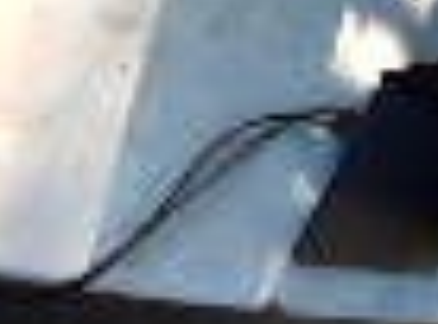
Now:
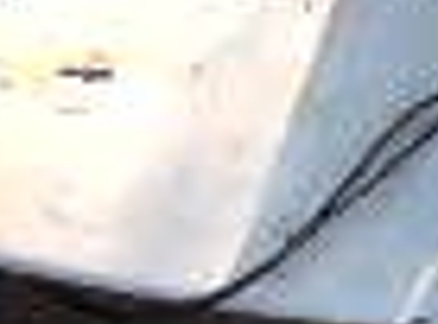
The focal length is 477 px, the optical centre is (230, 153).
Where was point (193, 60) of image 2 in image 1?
[41, 112]
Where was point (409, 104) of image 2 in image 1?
[224, 131]
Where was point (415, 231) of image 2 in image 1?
[254, 231]
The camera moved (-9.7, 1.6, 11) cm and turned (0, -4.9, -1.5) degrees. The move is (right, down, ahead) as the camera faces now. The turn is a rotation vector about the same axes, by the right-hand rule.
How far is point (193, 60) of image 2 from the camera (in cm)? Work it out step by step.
In image 1: (41, 112)
Lens distortion: too large to triangulate
Depth by eye ≈ 25.7 cm
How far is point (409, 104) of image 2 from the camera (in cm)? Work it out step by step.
In image 1: (224, 131)
Lens distortion: too large to triangulate
Depth by eye ≈ 33.6 cm
